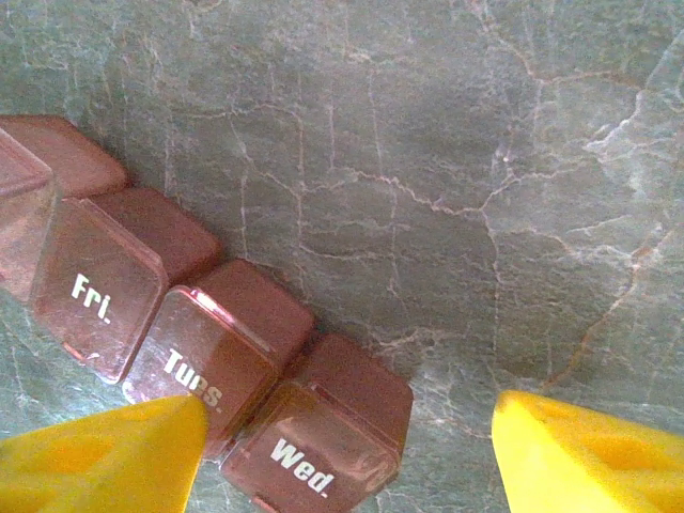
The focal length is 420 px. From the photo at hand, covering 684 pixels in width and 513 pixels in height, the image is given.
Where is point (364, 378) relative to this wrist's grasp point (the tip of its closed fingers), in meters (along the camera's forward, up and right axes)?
(0.001, 0.007, 0.004)

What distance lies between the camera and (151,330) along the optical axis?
8.9cm

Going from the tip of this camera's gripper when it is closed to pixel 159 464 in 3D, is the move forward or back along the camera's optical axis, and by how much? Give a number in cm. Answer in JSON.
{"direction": "back", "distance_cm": 2.0}

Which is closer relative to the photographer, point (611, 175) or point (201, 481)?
point (611, 175)

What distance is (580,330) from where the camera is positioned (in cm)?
8.9

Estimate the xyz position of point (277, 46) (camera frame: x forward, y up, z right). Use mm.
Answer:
(90, 45, -15)

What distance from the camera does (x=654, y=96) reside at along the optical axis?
7.6cm

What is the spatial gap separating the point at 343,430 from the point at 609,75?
0.277 feet

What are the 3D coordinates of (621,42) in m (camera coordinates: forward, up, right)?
(0.075, 0.038, 0.050)

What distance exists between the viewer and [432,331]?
9.8 centimetres

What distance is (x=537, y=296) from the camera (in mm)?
90

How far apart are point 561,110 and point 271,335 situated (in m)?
0.073

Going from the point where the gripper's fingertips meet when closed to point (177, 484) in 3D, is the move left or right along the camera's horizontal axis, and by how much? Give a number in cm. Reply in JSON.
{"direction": "left", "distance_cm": 3.3}

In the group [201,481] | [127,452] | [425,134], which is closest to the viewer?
[127,452]

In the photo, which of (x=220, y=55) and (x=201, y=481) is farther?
(x=201, y=481)

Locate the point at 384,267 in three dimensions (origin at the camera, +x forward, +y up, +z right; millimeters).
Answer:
(96, -3, 9)

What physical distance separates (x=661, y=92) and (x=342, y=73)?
0.060 metres

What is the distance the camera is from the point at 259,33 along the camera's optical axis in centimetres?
9.0

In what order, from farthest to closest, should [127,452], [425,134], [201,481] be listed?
[201,481], [425,134], [127,452]

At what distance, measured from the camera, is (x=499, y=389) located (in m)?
0.097

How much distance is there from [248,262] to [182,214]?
2.0 cm

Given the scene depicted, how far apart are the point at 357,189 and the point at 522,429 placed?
0.059m

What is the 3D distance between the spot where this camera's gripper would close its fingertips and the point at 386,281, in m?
0.030

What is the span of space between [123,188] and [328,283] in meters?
0.056

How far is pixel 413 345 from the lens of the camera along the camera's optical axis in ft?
0.327

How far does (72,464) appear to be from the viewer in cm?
7.1
